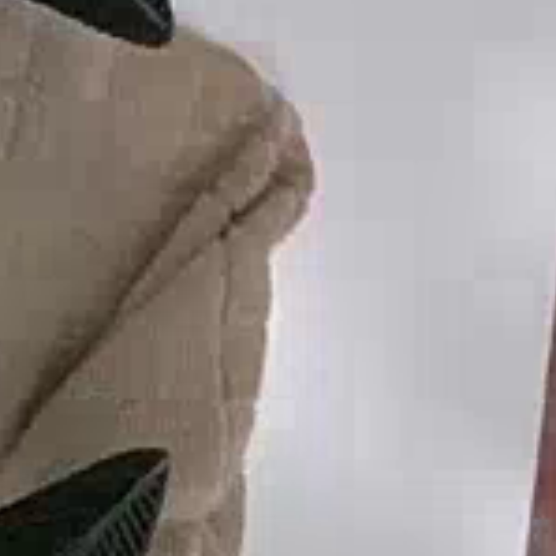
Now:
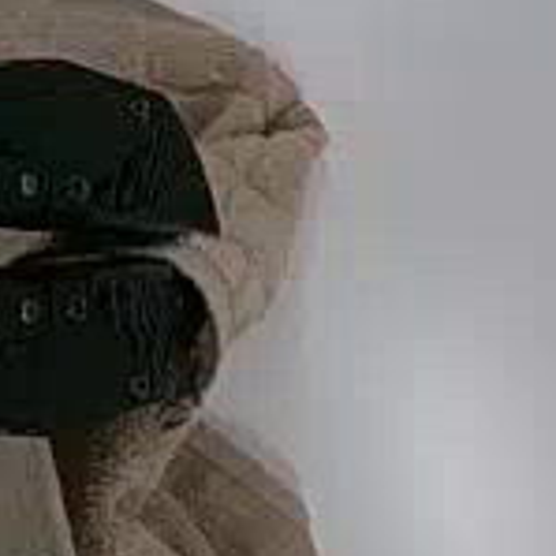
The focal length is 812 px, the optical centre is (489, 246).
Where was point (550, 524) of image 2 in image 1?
[394, 442]
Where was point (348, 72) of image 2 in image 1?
[321, 80]
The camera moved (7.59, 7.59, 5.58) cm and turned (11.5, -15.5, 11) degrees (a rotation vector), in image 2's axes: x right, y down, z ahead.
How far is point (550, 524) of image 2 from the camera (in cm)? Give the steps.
In image 1: (394, 442)
Lens distortion: small
Without the rotation = (394, 442) rotated by (-11.5, 15.5, -11) degrees = (675, 623)
Shift in x = 675 - 550 = 125 px
Pixels from centre = 675 - 489 = 186 px
Depth = (focal length * move right - pixels from centre * move ahead) / shift = (812 * 7.59 - 186 * 5.58) / 125 = (6163.08 - 1037.88) / 125 = 5125.2 / 125 = 41.0 cm
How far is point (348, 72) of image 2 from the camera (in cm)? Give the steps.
In image 1: (321, 80)
Lens distortion: small
Without the rotation = (321, 80) rotated by (-11.5, 15.5, -11) degrees = (531, 260)
Shift in y = 260 - 72 = 188 px
Pixels from centre = 260 - 246 = 14 px
Depth = (focal length * move down - pixels from centre * move ahead) / shift = (812 * 7.59 - 14 * 5.58) / 188 = (6163.08 - 78.12) / 188 = 6084.96 / 188 = 32.4 cm
